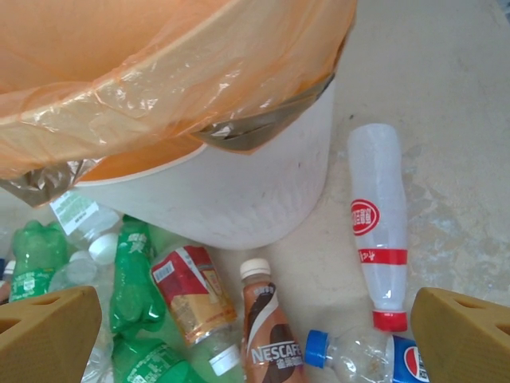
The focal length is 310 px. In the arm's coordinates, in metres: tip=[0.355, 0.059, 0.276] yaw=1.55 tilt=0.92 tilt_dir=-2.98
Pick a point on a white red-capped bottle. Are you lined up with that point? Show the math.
White red-capped bottle: at (378, 223)
Where the gripper would land if it went straight down: (314, 324)
Offset right in the image ≈ 0.071 m
Offset up in the image ≈ 0.087 m
Image right, in the arm's axes = (cos(yaw), sin(yaw)) = (cos(1.55), sin(1.55)) = (0.021, 1.000)
Image up, in the arm's axes = (-sin(yaw), cos(yaw)) = (-1.000, 0.021)
Move = offset right × image right + offset up × image up = 0.071 × (0.021, 1.000) + 0.087 × (-1.000, 0.021) = (-0.086, 0.073) m
New position = tip + move = (0.355, 0.059) + (-0.086, 0.073) = (0.269, 0.132) m
Length of the move = √((-0.086)² + 0.073²) = 0.113 m
Lined up (within 0.02 m)? 0.113 ≥ 0.02, so no
